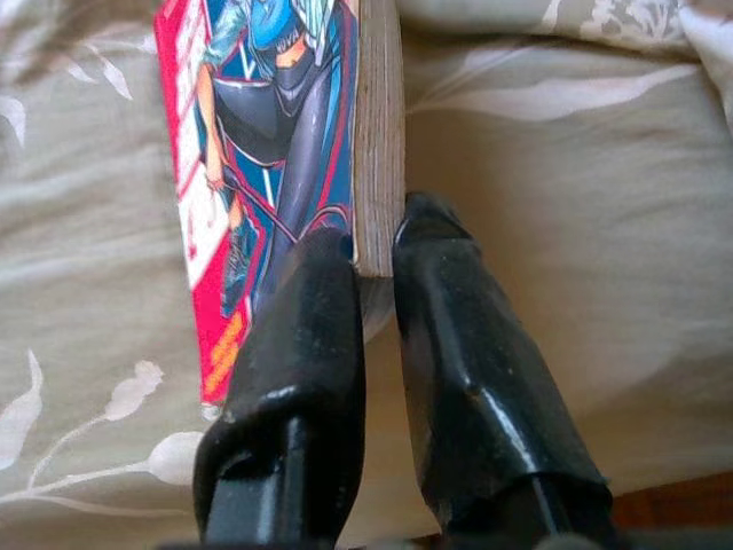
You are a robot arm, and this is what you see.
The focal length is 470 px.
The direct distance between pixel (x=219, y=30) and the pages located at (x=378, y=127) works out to 13.5 cm.
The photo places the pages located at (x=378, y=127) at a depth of 10.0 cm.
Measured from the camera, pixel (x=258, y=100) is 16.0 cm away.
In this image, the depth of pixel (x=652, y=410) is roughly 17.6 cm.
